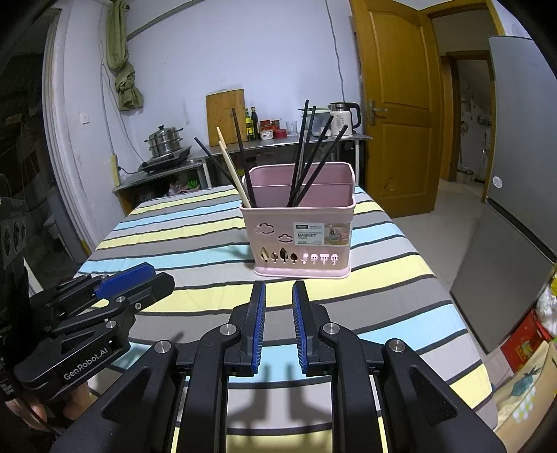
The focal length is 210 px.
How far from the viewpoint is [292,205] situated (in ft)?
0.946

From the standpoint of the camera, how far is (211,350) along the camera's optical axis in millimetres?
67

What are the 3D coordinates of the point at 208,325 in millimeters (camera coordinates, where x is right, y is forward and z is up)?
(-88, 249, -118)

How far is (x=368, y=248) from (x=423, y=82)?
1.732 meters

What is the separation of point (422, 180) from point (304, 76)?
1318 mm

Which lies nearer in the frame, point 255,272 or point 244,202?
point 244,202

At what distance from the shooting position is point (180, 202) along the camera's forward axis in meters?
0.640

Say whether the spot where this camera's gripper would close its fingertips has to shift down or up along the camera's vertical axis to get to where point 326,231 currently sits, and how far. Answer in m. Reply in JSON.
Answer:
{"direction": "up", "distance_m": 0.039}

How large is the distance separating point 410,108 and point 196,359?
1.833m

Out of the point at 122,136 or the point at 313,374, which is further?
the point at 122,136

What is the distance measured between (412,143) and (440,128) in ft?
1.273

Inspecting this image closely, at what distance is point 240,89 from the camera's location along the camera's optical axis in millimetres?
1359

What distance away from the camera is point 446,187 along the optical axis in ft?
7.047

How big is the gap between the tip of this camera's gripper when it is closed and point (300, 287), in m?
0.017

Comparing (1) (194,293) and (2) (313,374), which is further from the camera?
(1) (194,293)

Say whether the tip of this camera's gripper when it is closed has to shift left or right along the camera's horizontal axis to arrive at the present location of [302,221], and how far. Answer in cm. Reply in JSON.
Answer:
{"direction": "right", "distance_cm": 3.1}

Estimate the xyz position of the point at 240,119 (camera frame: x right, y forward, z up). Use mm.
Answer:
(-274, 1466, 876)

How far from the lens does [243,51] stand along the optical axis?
1216 millimetres

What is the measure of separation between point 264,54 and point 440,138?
162.4 cm

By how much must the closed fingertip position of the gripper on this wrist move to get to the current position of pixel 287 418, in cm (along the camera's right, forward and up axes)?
(0.9, 1.6, -13.5)

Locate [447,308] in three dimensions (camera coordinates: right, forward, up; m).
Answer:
(0.228, 0.206, -0.100)

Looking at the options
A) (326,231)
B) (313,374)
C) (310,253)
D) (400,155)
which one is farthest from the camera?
(400,155)

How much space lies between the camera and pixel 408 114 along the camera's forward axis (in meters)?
1.215

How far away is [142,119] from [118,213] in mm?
844

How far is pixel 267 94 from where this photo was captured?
4.690ft

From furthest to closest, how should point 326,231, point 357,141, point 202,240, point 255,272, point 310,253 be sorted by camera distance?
point 357,141, point 202,240, point 255,272, point 310,253, point 326,231

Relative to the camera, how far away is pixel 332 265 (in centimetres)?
29.1
